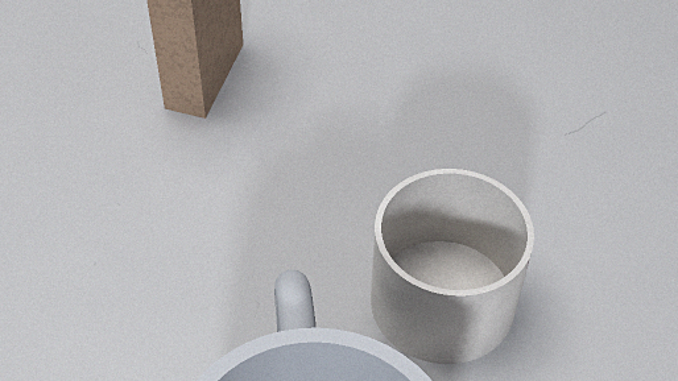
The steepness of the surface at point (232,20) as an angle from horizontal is 90°.
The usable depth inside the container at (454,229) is 3.6 centimetres.
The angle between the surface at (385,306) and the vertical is 0°.
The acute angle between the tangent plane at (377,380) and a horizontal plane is 88°.
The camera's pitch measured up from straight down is 39°.
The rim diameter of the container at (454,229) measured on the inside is 4.4 centimetres.
